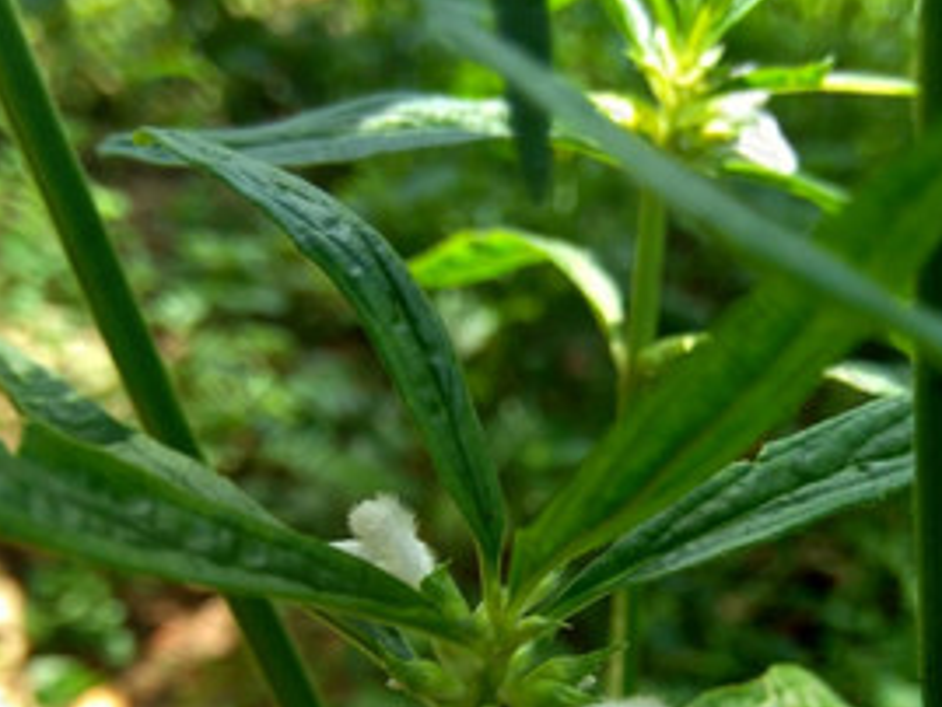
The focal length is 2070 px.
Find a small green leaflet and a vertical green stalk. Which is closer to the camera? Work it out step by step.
Small green leaflet: pixel (796, 488), depth ≈ 17.0 cm
Vertical green stalk: pixel (625, 390), depth ≈ 23.7 cm
Comparison: 17.0 < 23.7
Closer: small green leaflet
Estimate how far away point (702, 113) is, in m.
0.229
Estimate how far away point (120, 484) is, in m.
0.141
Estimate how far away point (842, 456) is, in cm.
17.1
